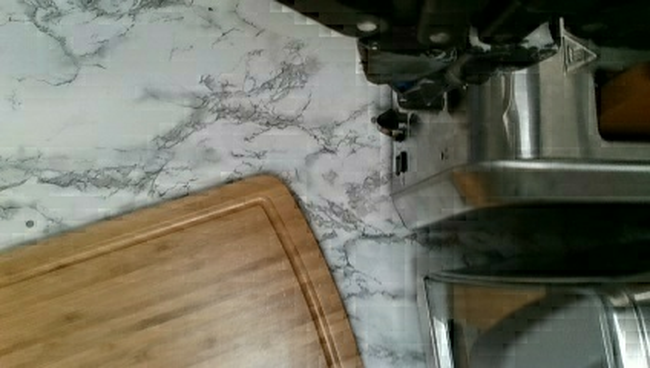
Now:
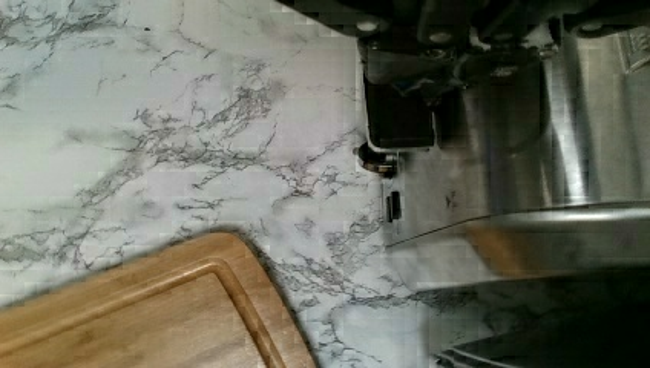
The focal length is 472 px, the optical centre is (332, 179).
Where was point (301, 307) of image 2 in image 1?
[323, 238]
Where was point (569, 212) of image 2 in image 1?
[518, 161]
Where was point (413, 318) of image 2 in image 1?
[408, 252]
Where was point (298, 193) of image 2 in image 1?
[325, 151]
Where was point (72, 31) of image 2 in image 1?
[150, 7]
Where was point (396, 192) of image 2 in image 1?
[404, 152]
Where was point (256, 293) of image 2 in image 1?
[291, 223]
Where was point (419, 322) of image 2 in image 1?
[412, 256]
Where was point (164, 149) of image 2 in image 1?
[223, 108]
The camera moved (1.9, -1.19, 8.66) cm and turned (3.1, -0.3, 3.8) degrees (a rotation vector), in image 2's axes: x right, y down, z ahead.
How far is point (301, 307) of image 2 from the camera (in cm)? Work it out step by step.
Match in image 1: (323, 238)
Lens distortion: small
Corrected for the turn = (323, 238) rotated by (-3.1, 0.3, -3.8) degrees = (330, 265)
Parallax in y = 265 - 307 = -42 px
Pixels from centre = 265 - 179 = 86 px
Depth = (focal length × move down - pixels from centre × move ahead) / parallax = (472 × (-1.19) - 86 × 8.66) / (-42) = (-561.68 - 744.76) / (-42) = -1306.44 / (-42) = 31.1 cm
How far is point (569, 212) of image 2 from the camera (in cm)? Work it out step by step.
Match in image 1: (518, 161)
Lens distortion: small
Corrected for the turn = (518, 161) rotated by (-3.1, 0.3, -3.8) degrees = (520, 174)
Parallax in x = 520 - 569 = -49 px
Pixels from centre = 520 - 332 = 188 px
Depth = (focal length × move right - pixels from centre × move ahead) / parallax = (472 × 1.9 - 188 × 8.66) / (-49) = (896.8 - 1628.08) / (-49) = -731.28 / (-49) = 14.9 cm
